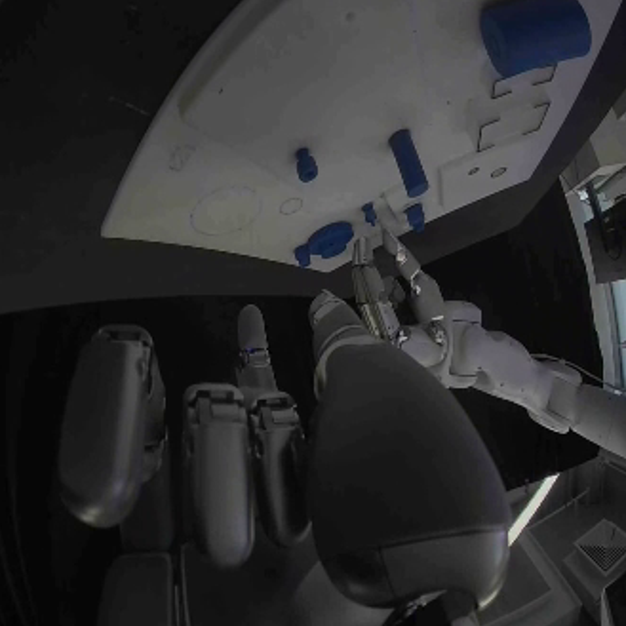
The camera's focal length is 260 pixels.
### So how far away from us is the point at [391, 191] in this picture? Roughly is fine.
11 inches

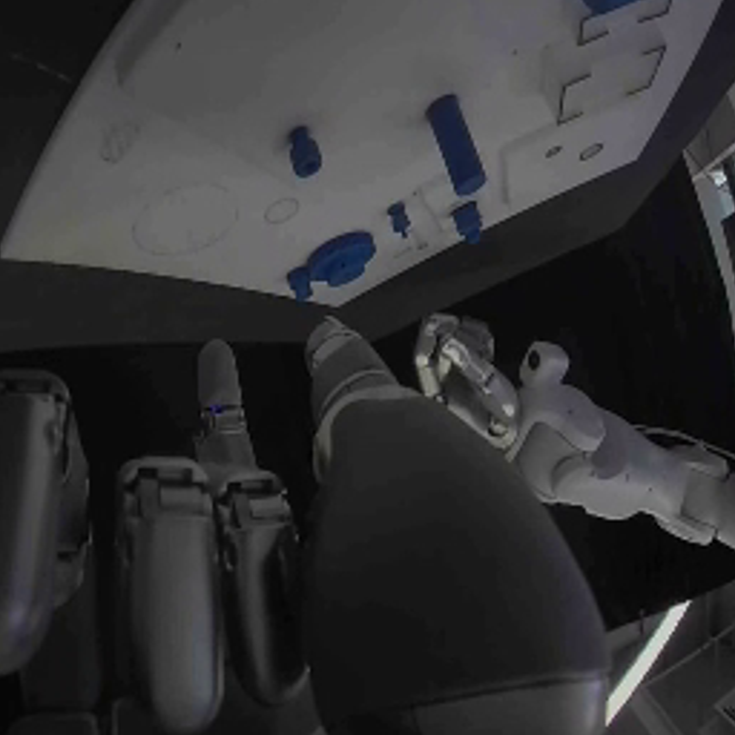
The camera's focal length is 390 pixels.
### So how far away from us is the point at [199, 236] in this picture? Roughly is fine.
9 inches

